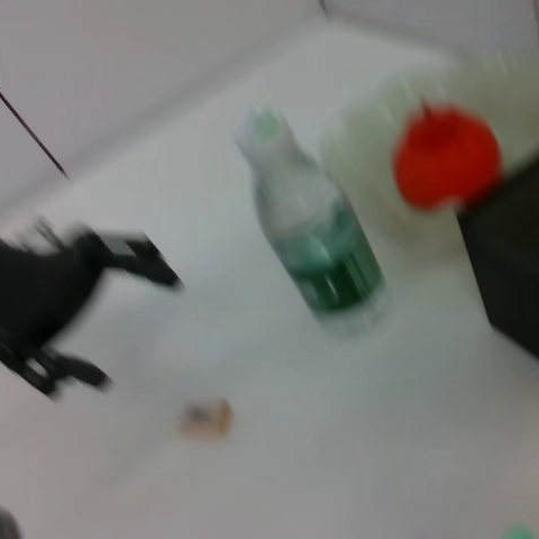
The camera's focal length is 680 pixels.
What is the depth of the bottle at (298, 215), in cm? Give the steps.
True size ≈ 5.7 cm
Opposite edges: (265, 236), (342, 190)
Apparent size = √((342 - 265)² + (236 - 190)²) = 90 px
Depth = focal length · true size / apparent size = 680 · 5.7 / 90 = 43.1 cm
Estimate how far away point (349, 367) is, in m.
0.474
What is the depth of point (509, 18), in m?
0.629
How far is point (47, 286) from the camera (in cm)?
42.4
